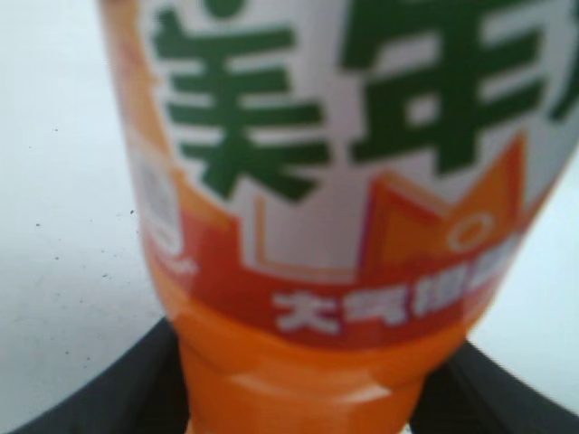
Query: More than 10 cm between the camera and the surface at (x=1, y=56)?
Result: yep
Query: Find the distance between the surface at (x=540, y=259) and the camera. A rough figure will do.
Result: 21 cm
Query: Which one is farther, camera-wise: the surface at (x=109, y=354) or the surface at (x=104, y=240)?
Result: the surface at (x=104, y=240)
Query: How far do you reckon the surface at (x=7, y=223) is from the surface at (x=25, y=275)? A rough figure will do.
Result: 3 cm
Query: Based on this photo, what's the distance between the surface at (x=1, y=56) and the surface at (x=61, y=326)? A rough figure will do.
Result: 16 cm
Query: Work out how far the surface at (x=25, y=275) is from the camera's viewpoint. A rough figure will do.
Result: 20 cm
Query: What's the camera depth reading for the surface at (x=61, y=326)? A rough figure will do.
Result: 18 cm
